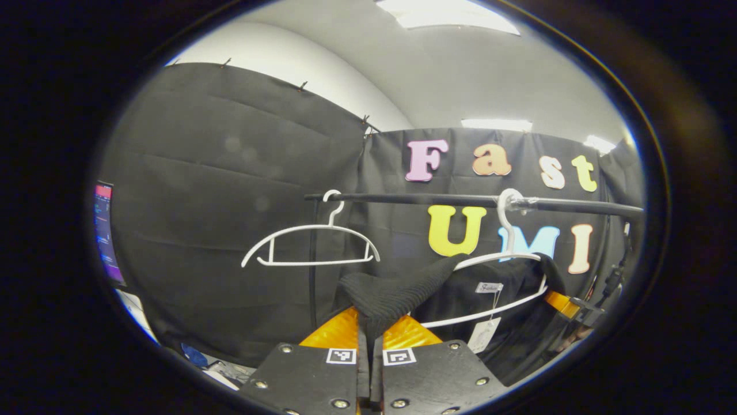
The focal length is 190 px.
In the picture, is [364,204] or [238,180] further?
[364,204]

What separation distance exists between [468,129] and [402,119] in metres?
2.090

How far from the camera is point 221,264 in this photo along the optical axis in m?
0.612

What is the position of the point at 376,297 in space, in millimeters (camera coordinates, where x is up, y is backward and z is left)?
(-62, -103, -6)

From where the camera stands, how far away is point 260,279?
765mm

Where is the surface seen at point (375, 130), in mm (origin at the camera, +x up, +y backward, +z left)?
(823, -1527, -67)

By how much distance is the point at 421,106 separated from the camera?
249.3 cm

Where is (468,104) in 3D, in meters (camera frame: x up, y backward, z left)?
(1.856, -2.056, -1.557)

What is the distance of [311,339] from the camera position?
0.069 metres

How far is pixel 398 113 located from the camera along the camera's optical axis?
2.628m

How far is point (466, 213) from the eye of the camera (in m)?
0.952

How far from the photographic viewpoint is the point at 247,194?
73.1 centimetres

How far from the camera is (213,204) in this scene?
0.593m

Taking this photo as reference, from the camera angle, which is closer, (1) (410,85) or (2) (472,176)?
(2) (472,176)

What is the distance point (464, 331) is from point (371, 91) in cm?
267.9

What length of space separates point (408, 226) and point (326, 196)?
2.571 ft

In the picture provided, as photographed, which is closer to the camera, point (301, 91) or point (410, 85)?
point (301, 91)

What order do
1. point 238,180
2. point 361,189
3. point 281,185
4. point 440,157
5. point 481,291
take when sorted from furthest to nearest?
point 361,189 > point 440,157 > point 281,185 > point 238,180 > point 481,291

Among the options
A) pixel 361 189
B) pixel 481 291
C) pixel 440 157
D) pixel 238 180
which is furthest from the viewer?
pixel 361 189

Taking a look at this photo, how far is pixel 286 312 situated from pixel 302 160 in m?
1.021

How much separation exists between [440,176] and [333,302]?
3.898 ft

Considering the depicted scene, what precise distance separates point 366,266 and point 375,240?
0.205 meters

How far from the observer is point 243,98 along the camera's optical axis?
612 millimetres
